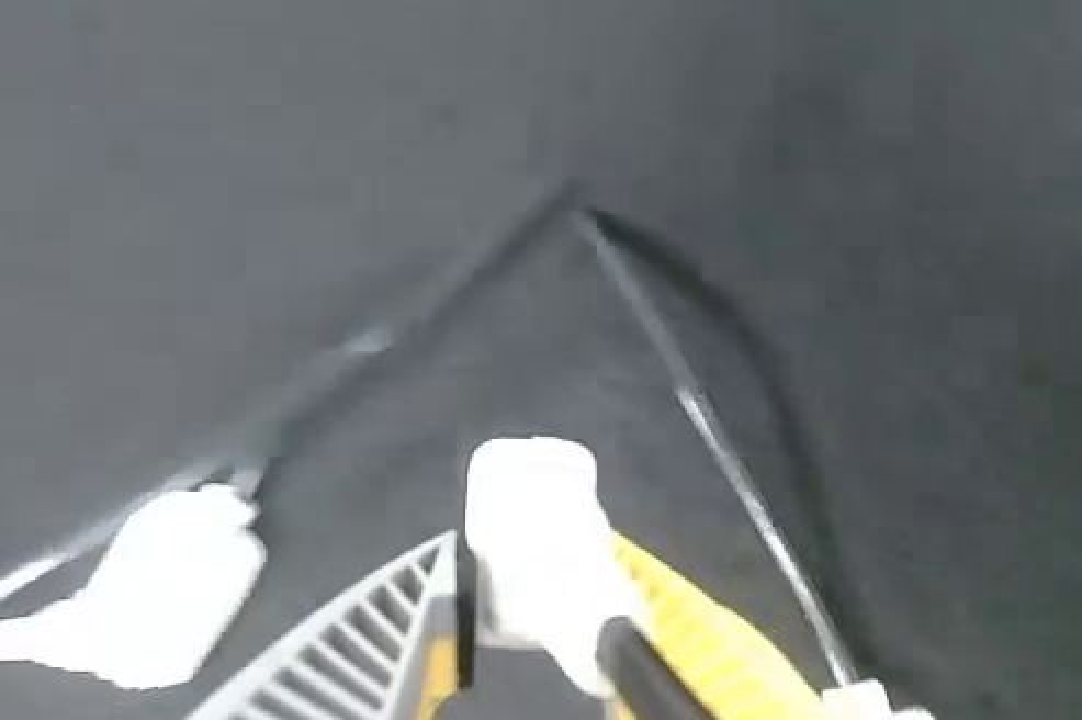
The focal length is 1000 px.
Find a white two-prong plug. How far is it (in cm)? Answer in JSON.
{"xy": [530, 495], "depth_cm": 12.9}
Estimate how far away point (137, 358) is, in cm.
30.8
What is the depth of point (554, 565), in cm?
12.4
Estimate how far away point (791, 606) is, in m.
0.222
